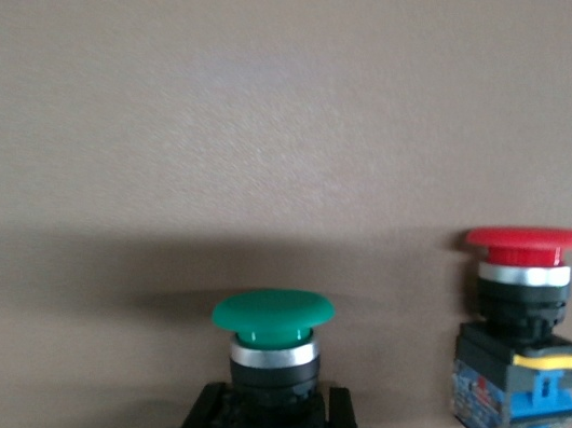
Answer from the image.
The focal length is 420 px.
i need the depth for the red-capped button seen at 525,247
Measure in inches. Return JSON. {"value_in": 5.5}
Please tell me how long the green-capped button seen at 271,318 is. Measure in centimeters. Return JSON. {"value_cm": 3.8}
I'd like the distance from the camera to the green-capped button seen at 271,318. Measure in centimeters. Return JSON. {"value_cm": 13.3}
